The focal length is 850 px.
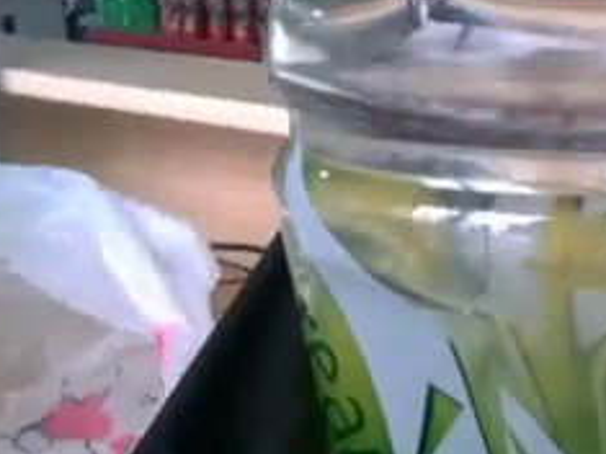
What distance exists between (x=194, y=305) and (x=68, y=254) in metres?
0.099

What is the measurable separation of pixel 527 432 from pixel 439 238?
0.071 feet

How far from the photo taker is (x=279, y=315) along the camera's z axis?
0.105m

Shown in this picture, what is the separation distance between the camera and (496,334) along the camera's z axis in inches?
3.12

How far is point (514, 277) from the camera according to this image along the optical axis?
0.077 metres

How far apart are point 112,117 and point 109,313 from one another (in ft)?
0.918

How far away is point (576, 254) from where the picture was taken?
7.5cm

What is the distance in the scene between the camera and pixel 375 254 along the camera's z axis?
83 mm

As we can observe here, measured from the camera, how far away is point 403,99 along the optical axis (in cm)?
8.0

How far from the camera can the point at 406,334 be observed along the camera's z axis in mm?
84

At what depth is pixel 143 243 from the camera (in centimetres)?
51.1

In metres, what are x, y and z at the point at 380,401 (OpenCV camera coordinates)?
(0.008, 0.018, 0.089)

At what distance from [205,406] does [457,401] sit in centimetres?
2.7

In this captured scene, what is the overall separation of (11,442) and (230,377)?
1.522 ft

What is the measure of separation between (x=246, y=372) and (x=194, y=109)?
510 millimetres

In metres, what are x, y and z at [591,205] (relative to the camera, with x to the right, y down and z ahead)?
(0.026, -0.002, 0.074)

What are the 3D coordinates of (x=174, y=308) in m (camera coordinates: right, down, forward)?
(-0.067, 0.044, 0.489)

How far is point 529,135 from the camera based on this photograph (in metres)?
0.076
